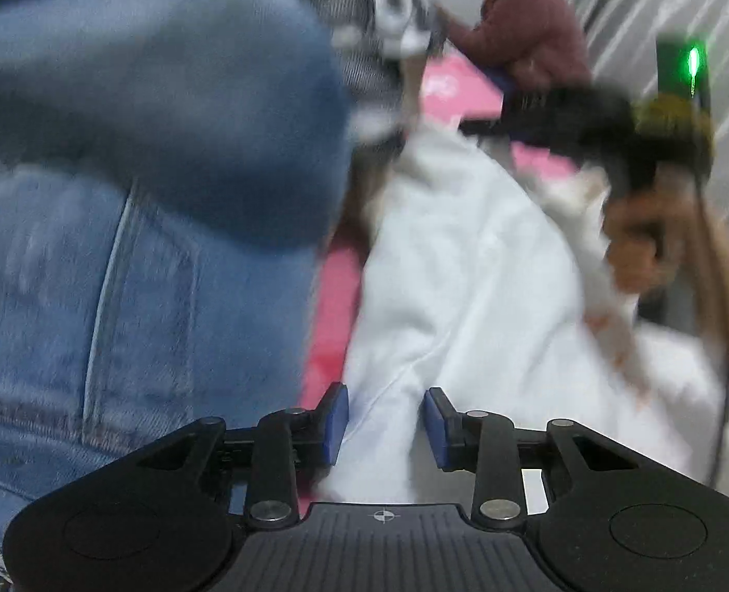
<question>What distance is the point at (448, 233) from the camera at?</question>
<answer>21.4 cm</answer>
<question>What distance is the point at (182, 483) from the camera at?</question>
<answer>6.3 cm</answer>
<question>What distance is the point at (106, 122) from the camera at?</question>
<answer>10.4 cm</answer>
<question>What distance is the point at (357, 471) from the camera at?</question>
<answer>13.8 cm</answer>
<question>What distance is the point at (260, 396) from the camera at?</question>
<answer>15.2 cm</answer>
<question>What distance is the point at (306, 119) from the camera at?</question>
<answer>15.1 cm</answer>
